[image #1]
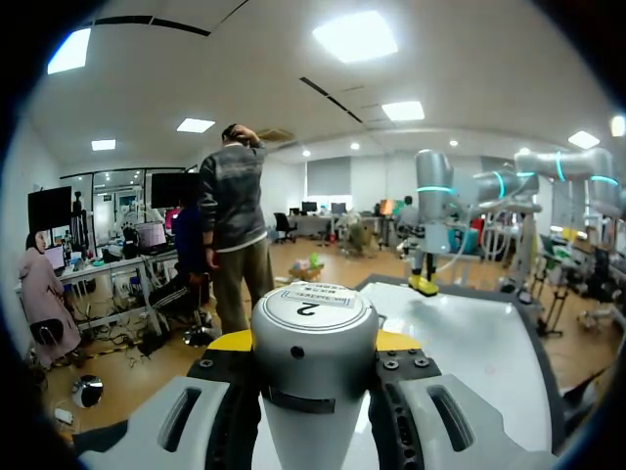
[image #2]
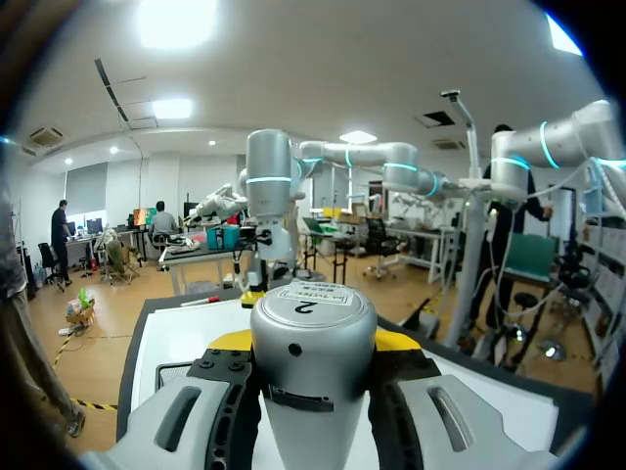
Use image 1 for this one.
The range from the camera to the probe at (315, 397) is 6 centimetres.
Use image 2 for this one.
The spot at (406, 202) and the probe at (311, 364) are 386 centimetres apart.
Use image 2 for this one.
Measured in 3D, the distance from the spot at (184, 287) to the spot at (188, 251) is 85 centimetres.
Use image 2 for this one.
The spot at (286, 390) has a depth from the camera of 6 centimetres.
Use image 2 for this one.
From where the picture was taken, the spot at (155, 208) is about 334 centimetres away.
